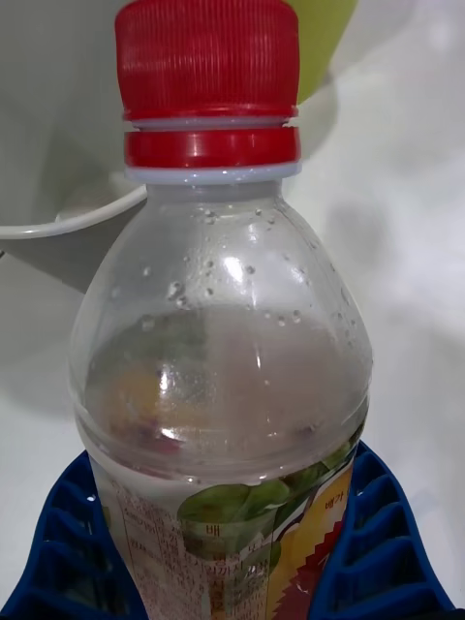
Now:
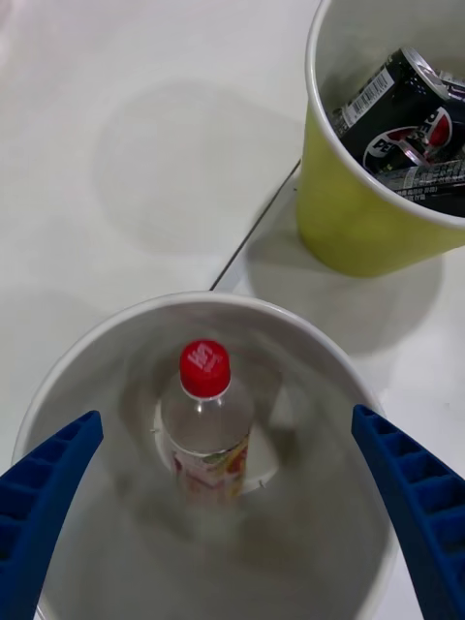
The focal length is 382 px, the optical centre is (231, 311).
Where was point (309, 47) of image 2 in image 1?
out of view
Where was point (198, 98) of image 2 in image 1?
out of view
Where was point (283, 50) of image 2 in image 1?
out of view
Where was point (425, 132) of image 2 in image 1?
out of view
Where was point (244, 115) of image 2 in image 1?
out of view
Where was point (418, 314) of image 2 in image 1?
[316, 144]
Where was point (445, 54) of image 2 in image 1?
out of view
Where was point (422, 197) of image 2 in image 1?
out of view
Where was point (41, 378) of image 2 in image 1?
out of view
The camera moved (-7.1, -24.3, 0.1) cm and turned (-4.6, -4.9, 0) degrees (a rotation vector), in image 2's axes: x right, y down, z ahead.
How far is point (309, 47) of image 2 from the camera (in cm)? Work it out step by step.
Same point in image 1: out of view, so can't triangulate
Depth by eye ≈ 22.8 cm
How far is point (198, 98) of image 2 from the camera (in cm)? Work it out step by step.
Same point in image 1: out of view, so can't triangulate
Depth by eye ≈ 47.6 cm
